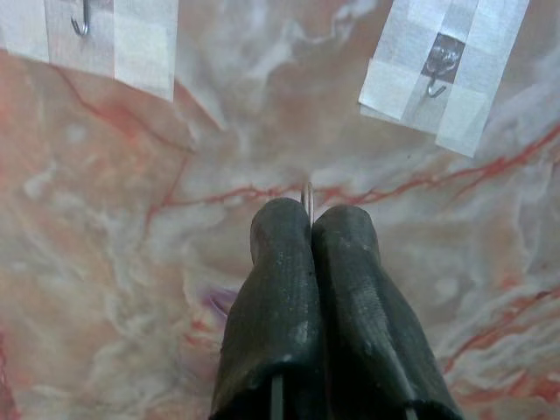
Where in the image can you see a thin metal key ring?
(308, 193)

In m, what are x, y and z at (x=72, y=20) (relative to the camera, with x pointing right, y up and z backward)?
(-0.120, 0.106, -0.196)

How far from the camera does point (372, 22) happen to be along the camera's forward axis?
0.703ft

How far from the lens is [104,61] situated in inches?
8.11

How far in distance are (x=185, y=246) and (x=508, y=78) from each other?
0.26 meters

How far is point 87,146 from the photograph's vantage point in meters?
0.23

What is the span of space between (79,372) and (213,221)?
19.1 centimetres

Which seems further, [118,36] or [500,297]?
[500,297]

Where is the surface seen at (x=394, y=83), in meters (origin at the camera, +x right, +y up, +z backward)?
(0.072, 0.083, -0.231)

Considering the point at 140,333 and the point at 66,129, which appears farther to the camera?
the point at 140,333

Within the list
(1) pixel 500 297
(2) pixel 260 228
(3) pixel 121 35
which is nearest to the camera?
(2) pixel 260 228

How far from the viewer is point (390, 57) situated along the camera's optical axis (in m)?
0.22

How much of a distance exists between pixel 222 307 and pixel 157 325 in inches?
2.26

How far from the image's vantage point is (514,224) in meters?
0.29

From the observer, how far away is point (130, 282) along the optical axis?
0.27 metres

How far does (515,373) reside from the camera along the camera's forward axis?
37.2cm

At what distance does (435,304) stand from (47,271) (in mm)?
321

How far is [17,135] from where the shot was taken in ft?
0.71
